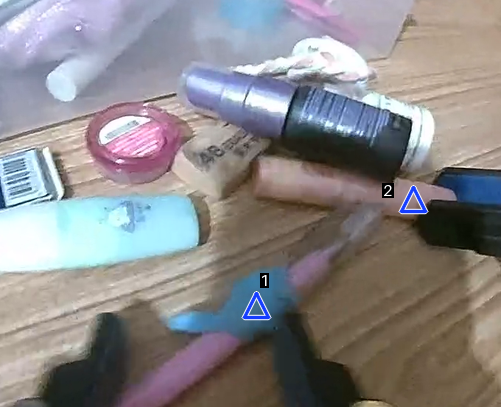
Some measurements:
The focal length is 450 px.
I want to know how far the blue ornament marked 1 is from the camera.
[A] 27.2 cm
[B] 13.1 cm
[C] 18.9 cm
[B] 13.1 cm
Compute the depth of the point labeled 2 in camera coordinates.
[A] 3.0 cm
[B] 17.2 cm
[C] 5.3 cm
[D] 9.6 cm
[B] 17.2 cm
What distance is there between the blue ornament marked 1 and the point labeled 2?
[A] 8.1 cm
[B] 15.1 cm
[A] 8.1 cm
